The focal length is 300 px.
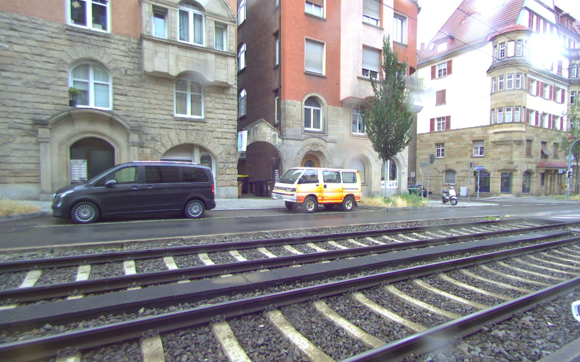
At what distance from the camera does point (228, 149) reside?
53.1 ft

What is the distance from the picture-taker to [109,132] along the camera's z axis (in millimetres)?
13401

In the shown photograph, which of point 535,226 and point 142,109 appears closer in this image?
point 535,226

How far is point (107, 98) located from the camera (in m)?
13.6

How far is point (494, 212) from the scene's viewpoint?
13.8m

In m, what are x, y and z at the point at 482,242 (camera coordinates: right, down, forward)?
(4.67, 1.45, 7.33)

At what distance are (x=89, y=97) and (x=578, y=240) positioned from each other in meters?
18.3

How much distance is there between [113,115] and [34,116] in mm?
2691

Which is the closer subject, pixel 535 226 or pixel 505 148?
pixel 535 226

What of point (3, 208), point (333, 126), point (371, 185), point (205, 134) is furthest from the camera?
point (371, 185)

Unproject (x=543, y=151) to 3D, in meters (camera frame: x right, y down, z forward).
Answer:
(29.97, -3.33, 35.68)

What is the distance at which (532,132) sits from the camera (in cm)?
3395

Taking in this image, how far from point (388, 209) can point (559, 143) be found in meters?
28.3

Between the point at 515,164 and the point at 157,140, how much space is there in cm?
3532

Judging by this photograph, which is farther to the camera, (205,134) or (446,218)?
(205,134)

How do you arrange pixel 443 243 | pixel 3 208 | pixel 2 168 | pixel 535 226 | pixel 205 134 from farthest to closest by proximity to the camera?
pixel 205 134 → pixel 2 168 → pixel 535 226 → pixel 3 208 → pixel 443 243

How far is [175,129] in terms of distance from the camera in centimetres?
1472

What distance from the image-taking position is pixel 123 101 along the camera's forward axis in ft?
44.7

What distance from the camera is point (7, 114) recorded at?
1165 cm

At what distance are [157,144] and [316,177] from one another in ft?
24.8

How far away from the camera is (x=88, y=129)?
13.0 metres

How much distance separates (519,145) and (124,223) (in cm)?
3820

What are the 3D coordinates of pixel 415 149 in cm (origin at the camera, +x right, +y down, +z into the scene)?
(1710, -407, 4132)
